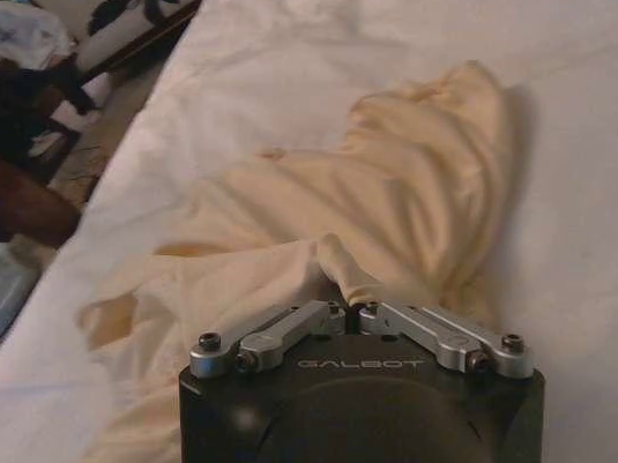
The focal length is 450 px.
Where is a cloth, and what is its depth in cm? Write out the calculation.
Location: (21, 32)
Edges: (17, 62), (30, 4)
Apparent size = sqrt((30 - 17)^2 + (62 - 4)^2) = 59 px
Real size ≈ 42.4 cm
Distance from the camera = focal length * real size / apparent size = 450 * 42.4 / 59 = 323.4 cm
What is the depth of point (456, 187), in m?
0.307
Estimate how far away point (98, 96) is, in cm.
396.6
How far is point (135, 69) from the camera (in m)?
3.807
